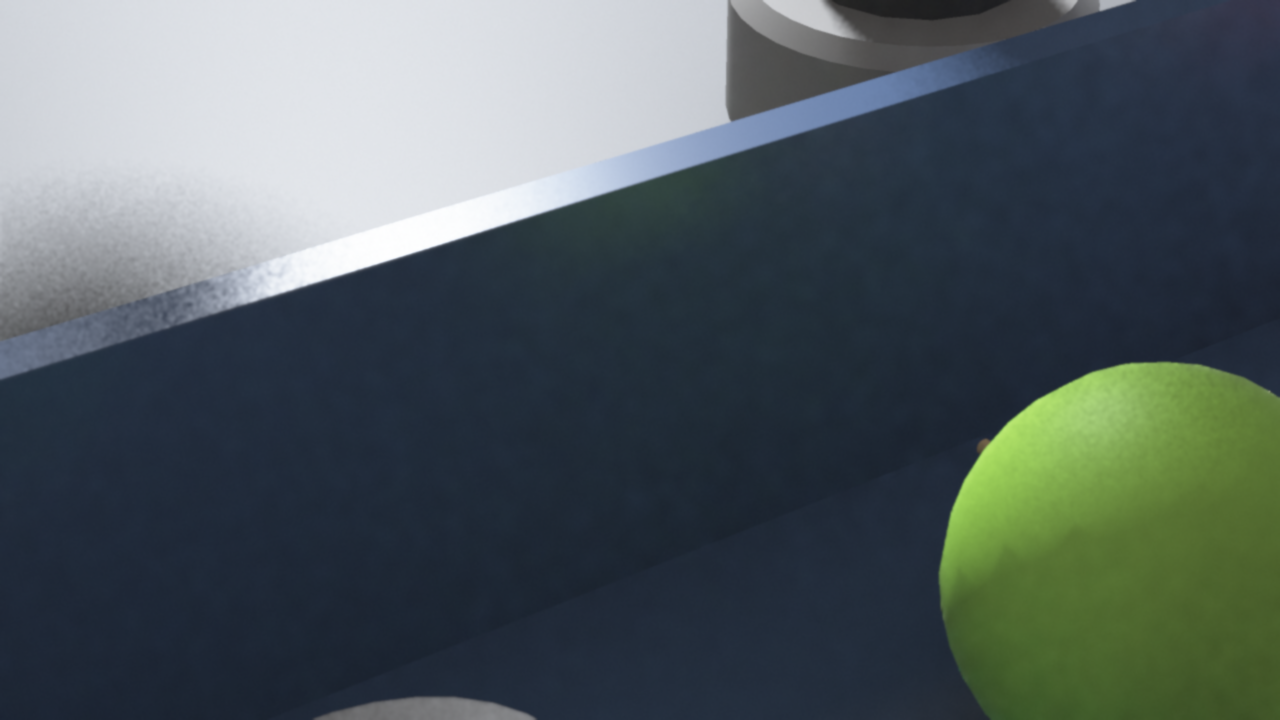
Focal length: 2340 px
In camera coordinates, the spot at column 1154, row 709 has a depth of 304 millimeters.
The spot at column 20, row 523 has a depth from the camera of 310 millimeters.
Comparing the spot at column 467, row 186 with the spot at column 564, row 403, the nearer to the camera is the spot at column 564, row 403.
The spot at column 404, row 154 and the spot at column 564, row 403 sit about 166 millimeters from each other.
